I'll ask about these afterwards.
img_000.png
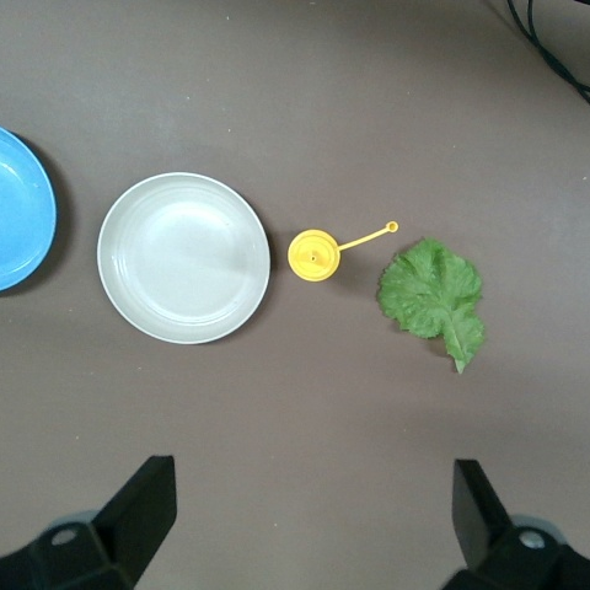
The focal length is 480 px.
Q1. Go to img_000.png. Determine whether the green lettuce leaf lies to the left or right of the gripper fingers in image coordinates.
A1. right

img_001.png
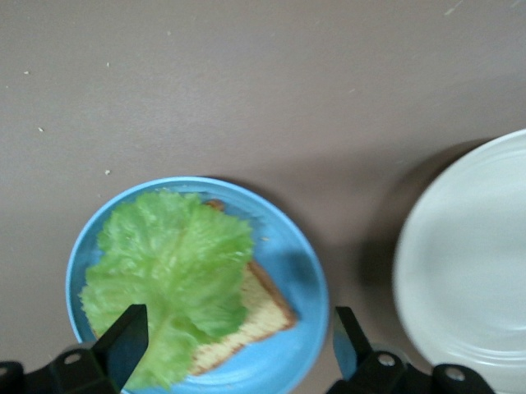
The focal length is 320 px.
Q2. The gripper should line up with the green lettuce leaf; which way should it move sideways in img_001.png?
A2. left

